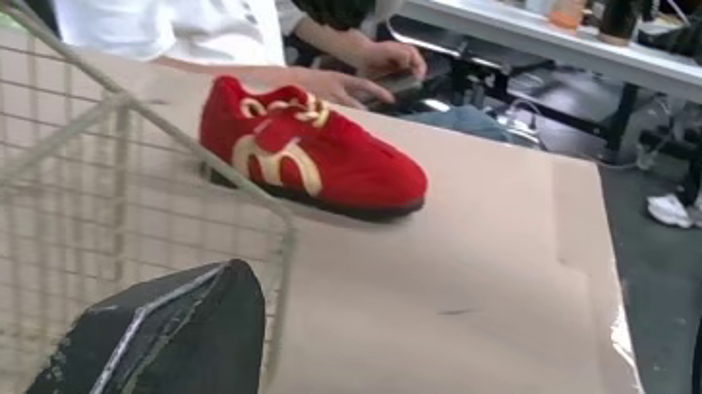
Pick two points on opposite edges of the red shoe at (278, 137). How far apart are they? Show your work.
Real span ≈ 16.0 cm
Edge pixels: (208, 97), (408, 211)
Span in pixels = sqrt((408 - 208)^2 + (211 - 97)^2) = 230 px
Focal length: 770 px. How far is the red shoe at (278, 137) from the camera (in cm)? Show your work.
Depth = focal length * real span / span in pixels = 770 * 16.0 / 230 = 53.6 cm
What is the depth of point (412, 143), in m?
0.665
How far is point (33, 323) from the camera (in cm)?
33.8
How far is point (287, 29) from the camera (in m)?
1.059
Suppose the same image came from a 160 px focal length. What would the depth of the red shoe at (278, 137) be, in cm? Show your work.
Depth = focal length * real span / span in pixels = 160 * 16.0 / 230 = 11.1 cm
